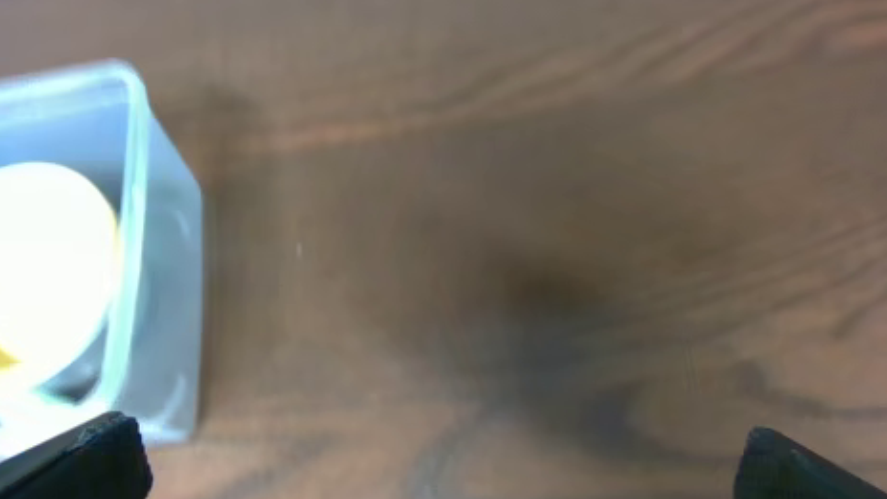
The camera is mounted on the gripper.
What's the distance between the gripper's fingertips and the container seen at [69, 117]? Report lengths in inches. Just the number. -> 12.5
